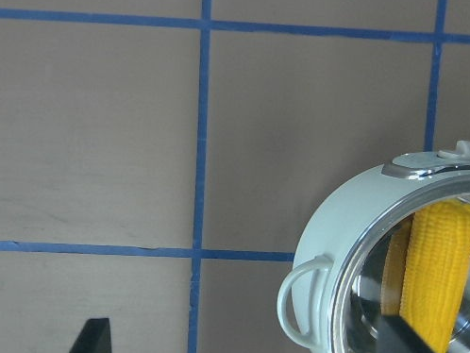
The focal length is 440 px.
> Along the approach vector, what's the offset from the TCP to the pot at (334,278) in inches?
7
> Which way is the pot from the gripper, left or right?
right
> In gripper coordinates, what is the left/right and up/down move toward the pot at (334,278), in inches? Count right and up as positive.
3, -2
